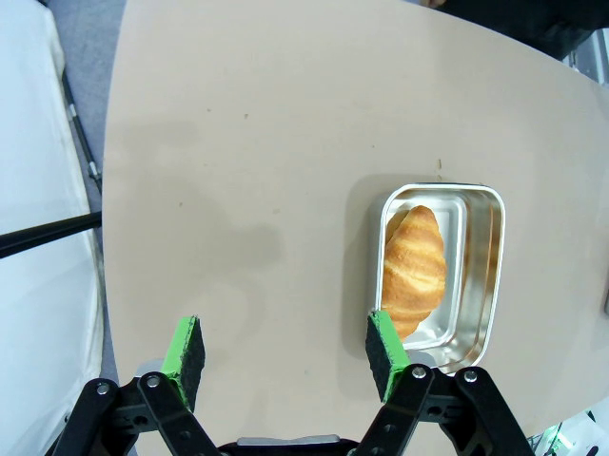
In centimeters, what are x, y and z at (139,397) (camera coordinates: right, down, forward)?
(-5.0, 5.0, 8.8)

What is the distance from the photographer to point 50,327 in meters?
0.885

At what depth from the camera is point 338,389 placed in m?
0.340

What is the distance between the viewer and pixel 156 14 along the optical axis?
0.831 ft

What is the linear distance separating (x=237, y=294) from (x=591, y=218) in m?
0.482

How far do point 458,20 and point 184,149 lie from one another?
12.37 inches

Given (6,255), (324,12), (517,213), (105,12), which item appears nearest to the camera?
(324,12)

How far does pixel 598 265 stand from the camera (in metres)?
0.388

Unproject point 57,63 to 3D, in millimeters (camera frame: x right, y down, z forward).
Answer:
(-909, -627, 925)

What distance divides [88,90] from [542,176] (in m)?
1.322

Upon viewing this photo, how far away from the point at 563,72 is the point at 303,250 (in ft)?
1.368

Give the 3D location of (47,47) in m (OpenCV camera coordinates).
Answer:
(-0.937, -0.676, 0.869)

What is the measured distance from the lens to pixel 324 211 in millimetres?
307

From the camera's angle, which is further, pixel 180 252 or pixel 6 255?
pixel 6 255

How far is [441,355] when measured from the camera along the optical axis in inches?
13.20

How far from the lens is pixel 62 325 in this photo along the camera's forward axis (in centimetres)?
93.7

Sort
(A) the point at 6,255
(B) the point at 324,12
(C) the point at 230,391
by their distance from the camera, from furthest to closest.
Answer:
(A) the point at 6,255
(C) the point at 230,391
(B) the point at 324,12

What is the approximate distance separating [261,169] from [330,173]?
0.201 feet

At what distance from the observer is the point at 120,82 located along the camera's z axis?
10.20 inches

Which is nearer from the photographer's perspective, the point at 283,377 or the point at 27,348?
the point at 283,377

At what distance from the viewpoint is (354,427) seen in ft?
1.159

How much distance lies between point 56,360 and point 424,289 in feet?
4.060

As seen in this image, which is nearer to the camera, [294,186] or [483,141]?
[294,186]
